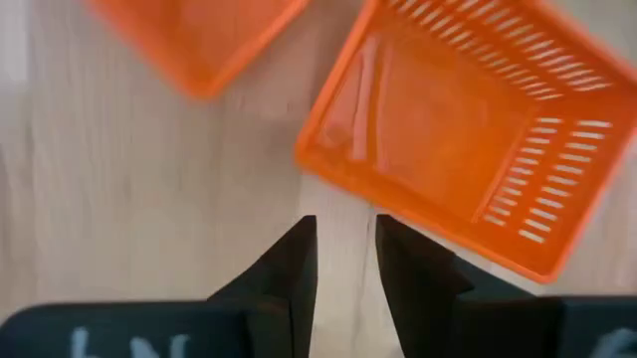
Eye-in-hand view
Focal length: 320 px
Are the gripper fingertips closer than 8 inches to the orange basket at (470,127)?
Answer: yes
